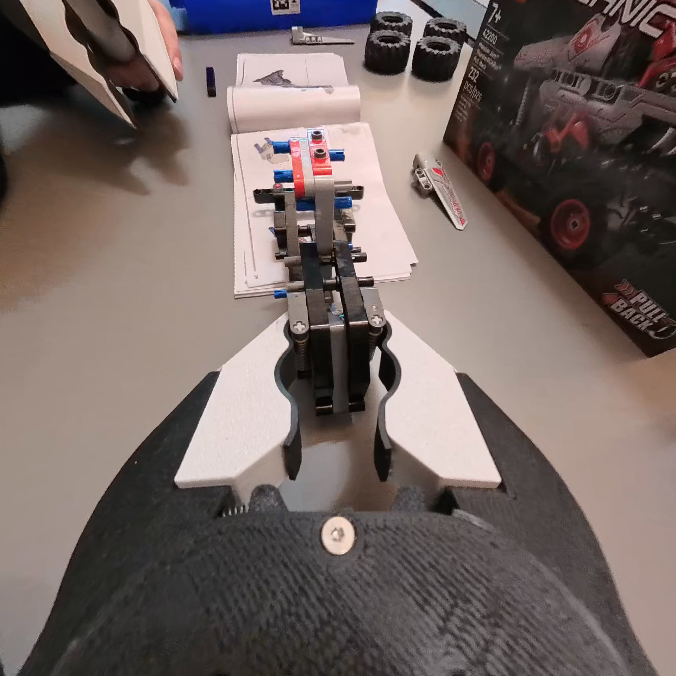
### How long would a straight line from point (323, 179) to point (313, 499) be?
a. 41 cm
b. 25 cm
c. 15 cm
c.

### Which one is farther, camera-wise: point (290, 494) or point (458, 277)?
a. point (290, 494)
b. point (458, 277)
b.

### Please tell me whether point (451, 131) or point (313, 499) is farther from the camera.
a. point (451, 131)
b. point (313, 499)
a.

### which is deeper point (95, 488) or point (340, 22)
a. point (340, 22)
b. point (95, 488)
a.

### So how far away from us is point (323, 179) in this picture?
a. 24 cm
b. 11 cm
b.

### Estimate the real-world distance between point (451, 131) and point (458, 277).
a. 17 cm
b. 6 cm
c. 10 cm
a.

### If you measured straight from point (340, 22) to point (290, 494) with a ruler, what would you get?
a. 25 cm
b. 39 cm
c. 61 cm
c.

